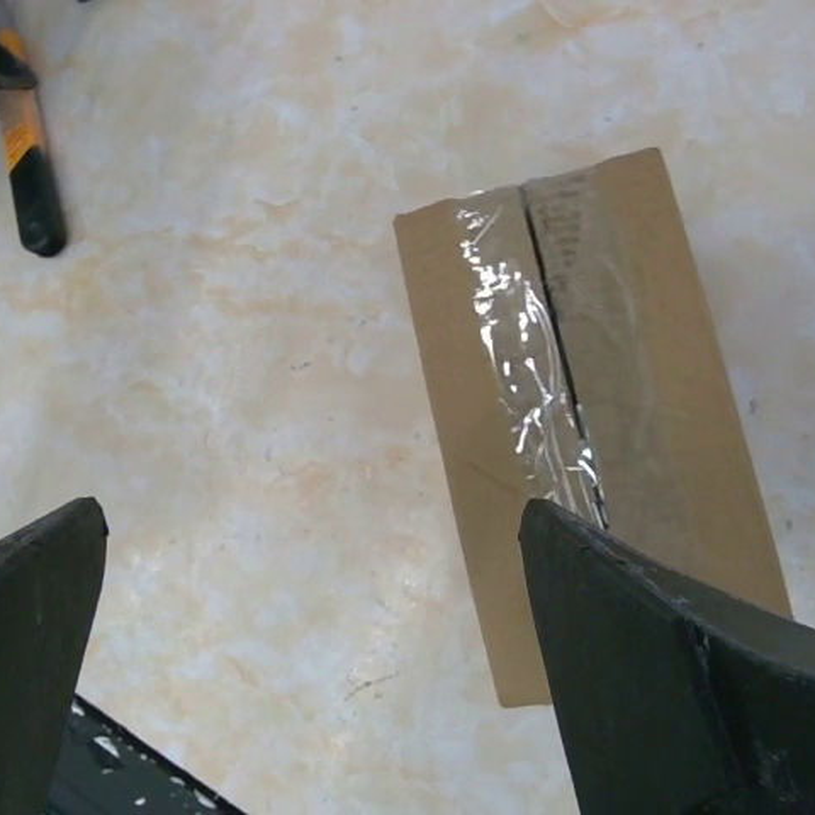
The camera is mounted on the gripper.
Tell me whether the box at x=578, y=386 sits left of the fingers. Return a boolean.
false

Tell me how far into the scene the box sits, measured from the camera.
24.2 cm

